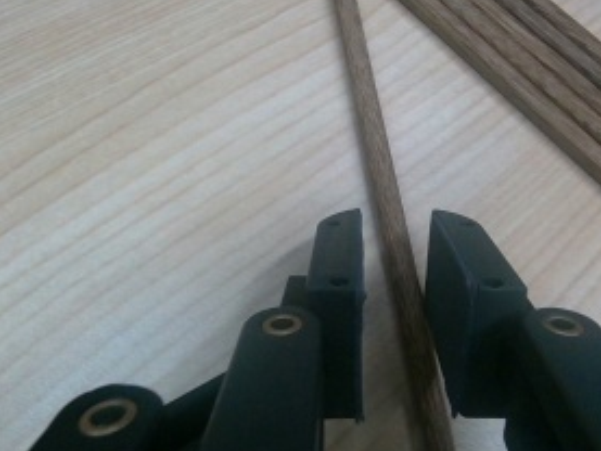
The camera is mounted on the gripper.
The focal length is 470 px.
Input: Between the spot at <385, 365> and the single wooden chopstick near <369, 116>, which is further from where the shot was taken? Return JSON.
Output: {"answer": "single wooden chopstick near <369, 116>"}
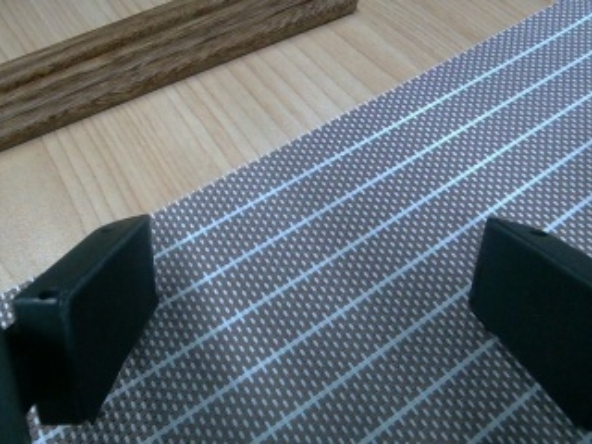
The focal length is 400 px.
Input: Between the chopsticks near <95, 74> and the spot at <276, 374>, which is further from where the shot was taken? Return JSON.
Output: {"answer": "chopsticks near <95, 74>"}
